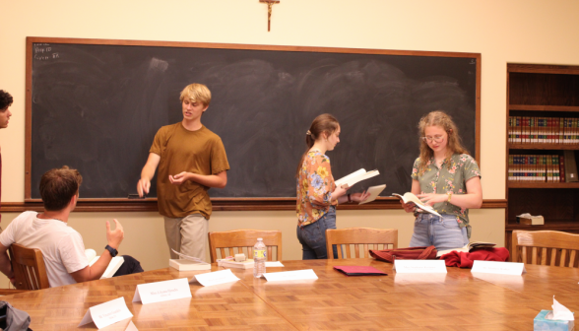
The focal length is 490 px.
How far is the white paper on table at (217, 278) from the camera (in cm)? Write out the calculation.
Endpoints: (190, 282), (234, 274)
Real size ≈ 20.1 cm
Size in pixels = sqrt((234 - 190)^2 + (282 - 274)^2) = 45 px
Distance from the camera = focal length * real size / size in pixels = 490 * 20.1 / 45 = 218.9 cm
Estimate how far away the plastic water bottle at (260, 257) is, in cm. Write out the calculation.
Endpoints: (259, 237), (259, 278)
Real size ≈ 18.9 cm
Size in pixels = 278 - 237 = 41 px
Distance from the camera = focal length * real size / size in pixels = 490 * 18.9 / 41 = 225.9 cm
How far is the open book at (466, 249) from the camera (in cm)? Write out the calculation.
Endpoints: (436, 253), (495, 243)
Real size ≈ 32.3 cm
Size in pixels = sqrt((495 - 436)^2 + (253 - 243)^2) = 60 px
Distance from the camera = focal length * real size / size in pixels = 490 * 32.3 / 60 = 263.8 cm
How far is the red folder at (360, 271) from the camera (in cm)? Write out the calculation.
Endpoints: (333, 266), (386, 274)
Real size ≈ 26.2 cm
Size in pixels = sqrt((386 - 333)^2 + (274 - 266)^2) = 54 px
Distance from the camera = focal length * real size / size in pixels = 490 * 26.2 / 54 = 237.7 cm
